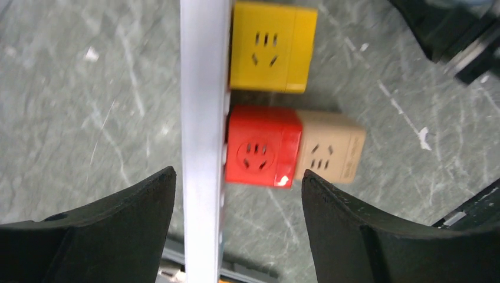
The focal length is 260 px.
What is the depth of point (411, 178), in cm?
31.1
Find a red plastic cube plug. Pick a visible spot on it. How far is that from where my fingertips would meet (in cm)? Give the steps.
Where the fingertips would meet: at (238, 173), depth ~ 14.9 cm
Red plastic cube plug: at (265, 130), depth ~ 20.4 cm
Ahead = object depth - fingertip depth = 20.4 - 14.9 = 5.5 cm
Right of the fingertips ~ 1.9 cm
Down from the fingertips ~ -2.8 cm
Straight-line distance = sqrt(ahead**2 + right**2 + down**2) = sqrt(5.5**2 + 1.9**2 + (-2.8)**2) = 6.5 cm
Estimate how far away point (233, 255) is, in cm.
33.3
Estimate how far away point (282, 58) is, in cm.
18.5
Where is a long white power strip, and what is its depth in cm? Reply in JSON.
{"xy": [205, 15], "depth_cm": 15.4}
